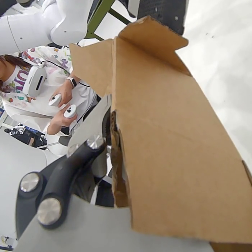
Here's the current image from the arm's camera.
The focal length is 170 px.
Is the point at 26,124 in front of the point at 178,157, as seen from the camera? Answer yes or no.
no
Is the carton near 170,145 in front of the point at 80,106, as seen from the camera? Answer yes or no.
yes
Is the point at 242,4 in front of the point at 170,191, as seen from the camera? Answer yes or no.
no
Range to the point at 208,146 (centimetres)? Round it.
9
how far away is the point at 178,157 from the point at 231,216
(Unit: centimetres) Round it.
3
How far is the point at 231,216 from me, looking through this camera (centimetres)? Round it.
8
